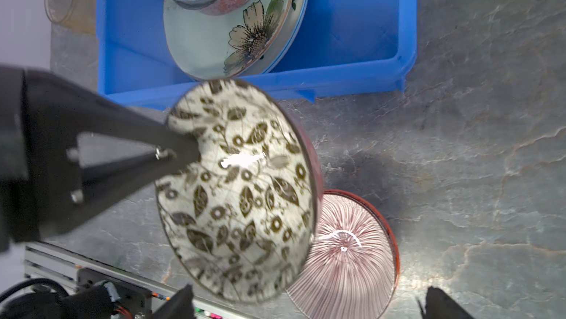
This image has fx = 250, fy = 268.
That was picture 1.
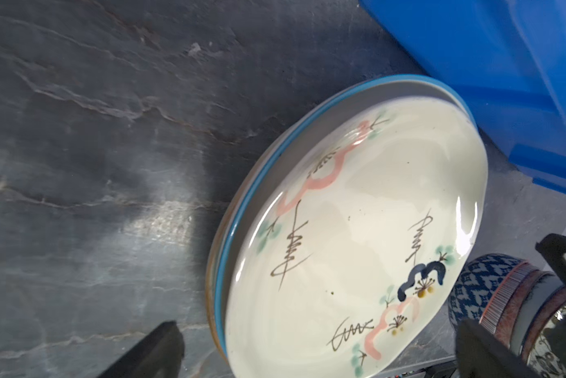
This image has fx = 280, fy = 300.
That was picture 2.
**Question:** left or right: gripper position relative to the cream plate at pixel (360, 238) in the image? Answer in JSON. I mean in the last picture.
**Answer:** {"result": "left"}

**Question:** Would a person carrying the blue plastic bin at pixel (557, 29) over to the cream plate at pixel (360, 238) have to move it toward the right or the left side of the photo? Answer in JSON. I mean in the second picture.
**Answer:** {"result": "left"}

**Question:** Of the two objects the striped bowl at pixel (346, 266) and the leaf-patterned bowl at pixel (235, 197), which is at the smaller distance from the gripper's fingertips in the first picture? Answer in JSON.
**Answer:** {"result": "leaf-patterned bowl"}

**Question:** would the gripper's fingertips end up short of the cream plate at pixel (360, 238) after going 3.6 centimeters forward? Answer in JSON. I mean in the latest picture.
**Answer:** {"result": true}

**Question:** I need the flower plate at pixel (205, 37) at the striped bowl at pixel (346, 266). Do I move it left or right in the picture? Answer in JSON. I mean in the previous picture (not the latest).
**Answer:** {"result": "right"}

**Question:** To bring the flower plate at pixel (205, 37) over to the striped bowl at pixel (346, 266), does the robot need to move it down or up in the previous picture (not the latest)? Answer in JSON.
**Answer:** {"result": "down"}

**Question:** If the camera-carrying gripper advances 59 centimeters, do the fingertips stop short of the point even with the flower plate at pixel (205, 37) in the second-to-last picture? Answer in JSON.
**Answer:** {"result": false}

